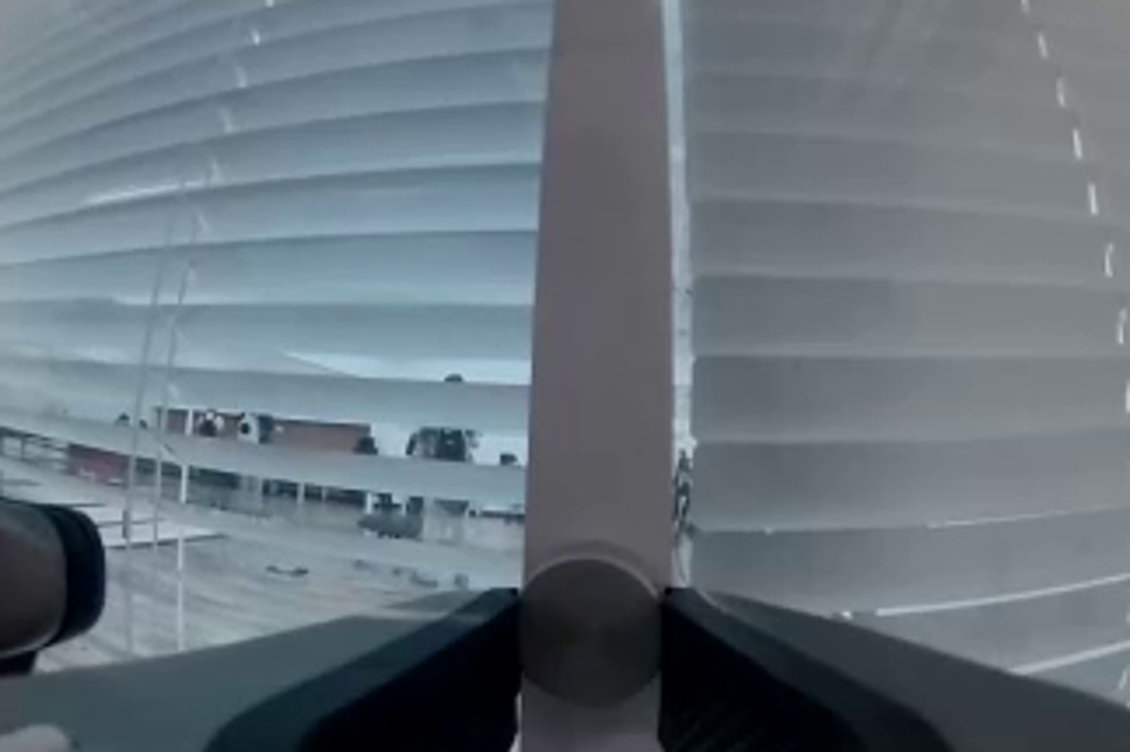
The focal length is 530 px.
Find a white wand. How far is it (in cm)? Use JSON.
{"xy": [599, 323], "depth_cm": 11.6}
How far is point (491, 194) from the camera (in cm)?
16.9
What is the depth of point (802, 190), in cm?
15.3
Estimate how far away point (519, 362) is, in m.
0.156
